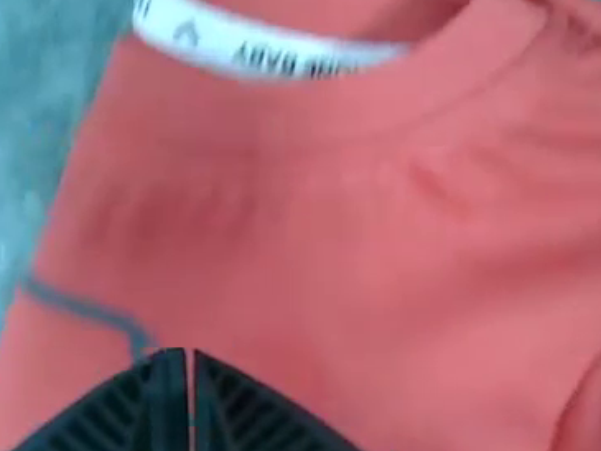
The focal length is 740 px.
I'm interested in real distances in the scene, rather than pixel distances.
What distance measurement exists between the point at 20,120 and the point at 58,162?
0.013m

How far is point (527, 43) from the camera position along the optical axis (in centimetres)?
15.8

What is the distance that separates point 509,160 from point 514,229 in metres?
0.015

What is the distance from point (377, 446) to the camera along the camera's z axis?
0.165 m

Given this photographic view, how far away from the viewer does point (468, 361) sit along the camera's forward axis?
0.164 meters

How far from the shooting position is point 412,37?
0.523ft

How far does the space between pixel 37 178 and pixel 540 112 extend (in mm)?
113

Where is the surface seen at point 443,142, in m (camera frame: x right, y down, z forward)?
(0.030, -0.017, 0.161)

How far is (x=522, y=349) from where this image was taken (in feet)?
0.537

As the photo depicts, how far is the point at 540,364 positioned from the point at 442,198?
0.041m

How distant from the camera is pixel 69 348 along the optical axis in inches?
6.16

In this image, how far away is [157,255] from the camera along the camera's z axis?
155mm

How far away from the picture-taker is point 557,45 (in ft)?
0.522

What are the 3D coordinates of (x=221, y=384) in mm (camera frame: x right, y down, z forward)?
(-13, 26, 119)

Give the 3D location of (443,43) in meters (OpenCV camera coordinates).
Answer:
(0.029, -0.037, 0.156)

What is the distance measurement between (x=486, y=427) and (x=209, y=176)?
0.081 meters

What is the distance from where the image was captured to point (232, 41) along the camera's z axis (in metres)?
0.155

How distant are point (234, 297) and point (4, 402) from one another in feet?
0.186
